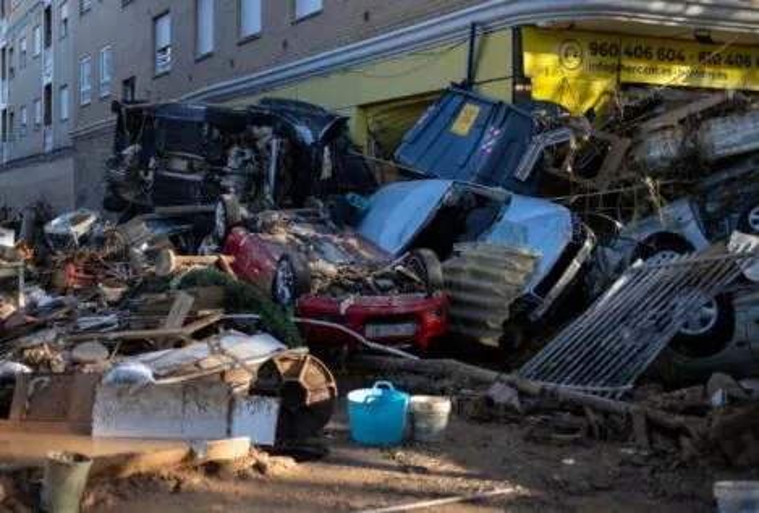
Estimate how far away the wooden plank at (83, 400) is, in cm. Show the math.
Edge pixels: (86, 372), (79, 423)
Real size ≈ 32.9 cm
Apparent size = √((86 − 79)² + (423 − 372)²) = 51 px
Focal length ≈ 950 px
Depth = focal length × real size ÷ apparent size = 950 × 32.9 ÷ 51 = 612.8 cm
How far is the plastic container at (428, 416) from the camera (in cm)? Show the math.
Edge pixels: (430, 395), (430, 442)
Real size ≈ 31.3 cm
Apparent size = 442 − 395 = 47 px
Depth = focal length × real size ÷ apparent size = 950 × 31.3 ÷ 47 = 632.7 cm
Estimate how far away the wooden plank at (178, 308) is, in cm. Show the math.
Edge pixels: (186, 291), (170, 330)
Real size ≈ 36.2 cm
Apparent size = √((186 − 170)² + (330 − 291)²) = 42 px
Depth = focal length × real size ÷ apparent size = 950 × 36.2 ÷ 42 = 818.8 cm
